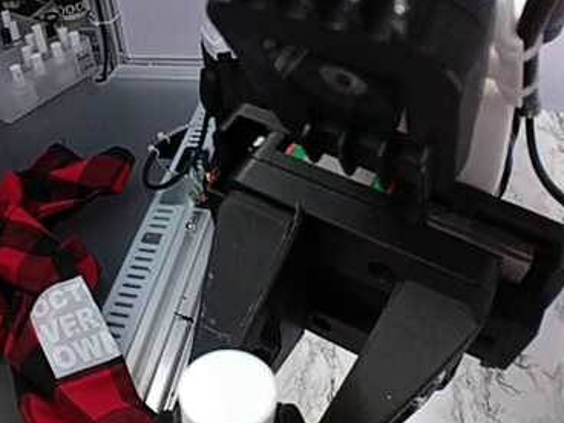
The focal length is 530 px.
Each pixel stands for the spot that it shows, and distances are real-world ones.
| point [512, 390] ↔ point [367, 241] distance | 13.4 in |
| proximity winner point [367, 241] vs point [380, 86] | point [380, 86] |
| further back: point [515, 161] or point [388, 215] | point [515, 161] |
| point [249, 270] vs point [258, 71] depth delta | 1.6 in |
| point [512, 390] z-depth | 15.1 in |
